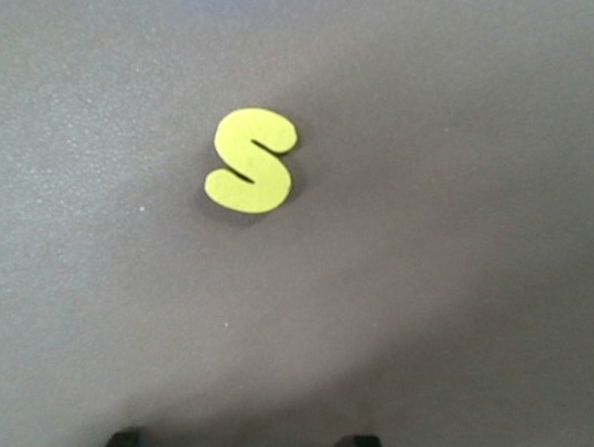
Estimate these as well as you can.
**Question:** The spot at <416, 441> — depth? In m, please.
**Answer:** 0.152 m, roughly.

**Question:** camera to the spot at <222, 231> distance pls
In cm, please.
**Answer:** Approximately 14.7 cm.

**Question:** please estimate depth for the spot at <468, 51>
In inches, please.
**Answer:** 5.7 in.

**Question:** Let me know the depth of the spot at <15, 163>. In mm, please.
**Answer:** Its depth is about 144 mm.

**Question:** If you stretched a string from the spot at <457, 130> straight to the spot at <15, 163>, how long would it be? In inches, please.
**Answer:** Roughly 4.4 in.

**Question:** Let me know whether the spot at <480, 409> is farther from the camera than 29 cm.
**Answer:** No.

